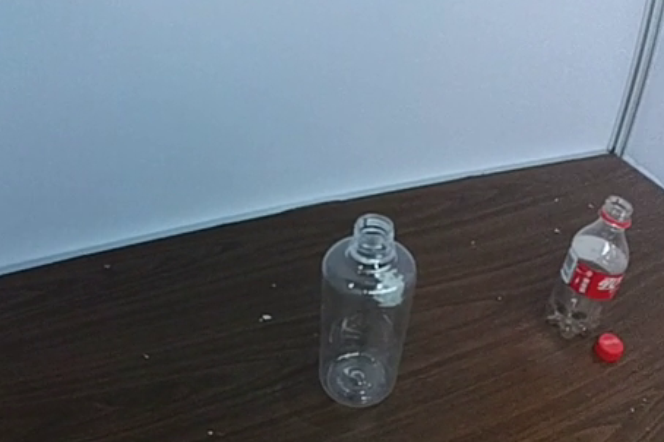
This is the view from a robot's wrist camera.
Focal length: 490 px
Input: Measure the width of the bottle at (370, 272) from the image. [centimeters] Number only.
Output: 6.3
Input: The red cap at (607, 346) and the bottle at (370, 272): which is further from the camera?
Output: red cap
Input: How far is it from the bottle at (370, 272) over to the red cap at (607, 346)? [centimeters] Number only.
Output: 30.1
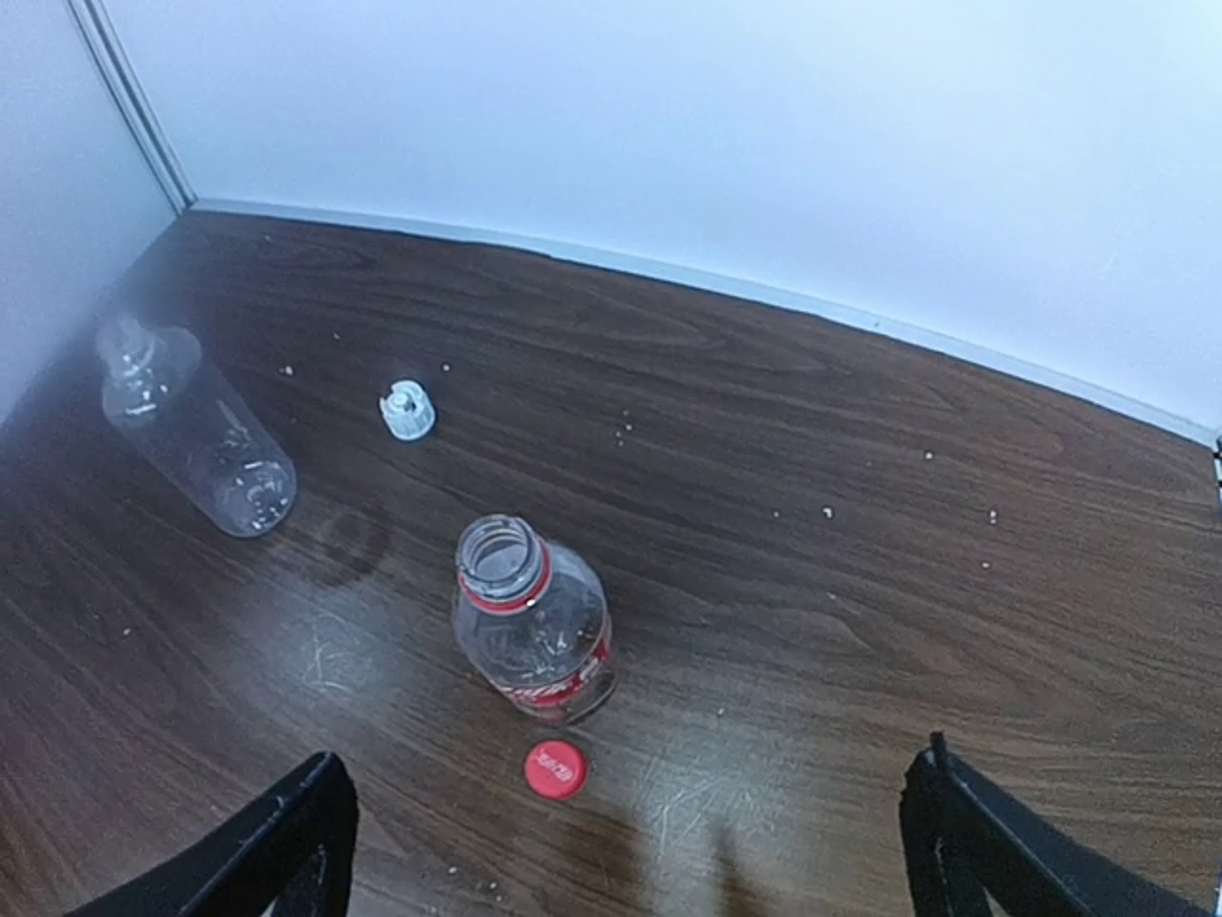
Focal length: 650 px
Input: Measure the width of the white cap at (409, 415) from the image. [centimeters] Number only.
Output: 3.2
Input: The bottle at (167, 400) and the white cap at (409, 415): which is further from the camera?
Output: white cap
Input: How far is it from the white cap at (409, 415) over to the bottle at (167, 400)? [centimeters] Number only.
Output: 16.3
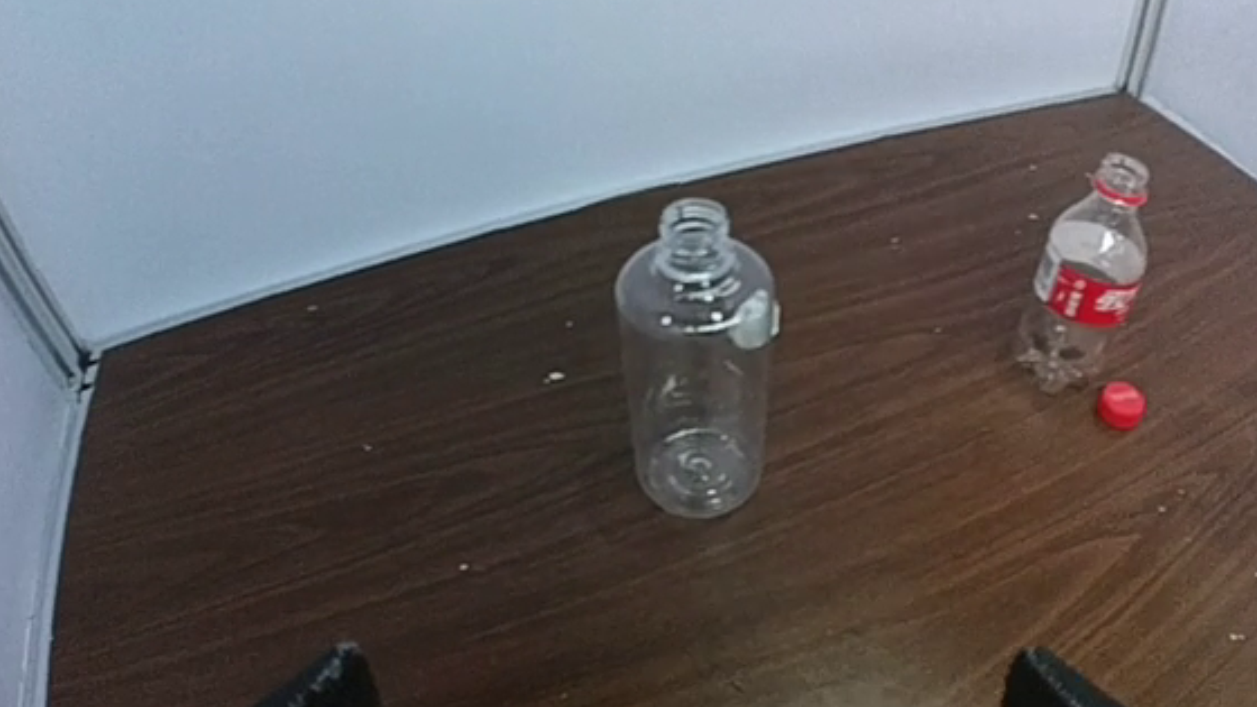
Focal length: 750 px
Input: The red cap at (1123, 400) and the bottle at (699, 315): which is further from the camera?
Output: red cap
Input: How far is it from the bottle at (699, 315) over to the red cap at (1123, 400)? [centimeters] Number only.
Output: 30.2
